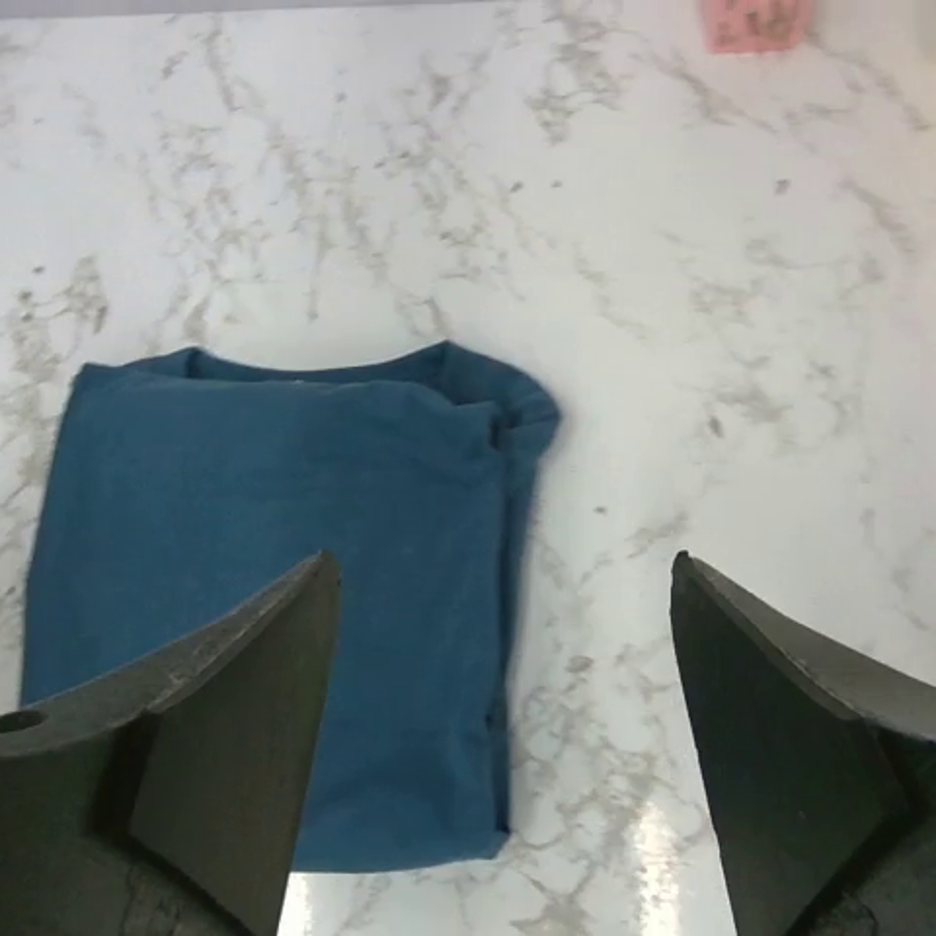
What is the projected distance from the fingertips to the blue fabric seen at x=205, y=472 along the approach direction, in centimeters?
17.3 cm
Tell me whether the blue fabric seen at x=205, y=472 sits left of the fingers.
yes
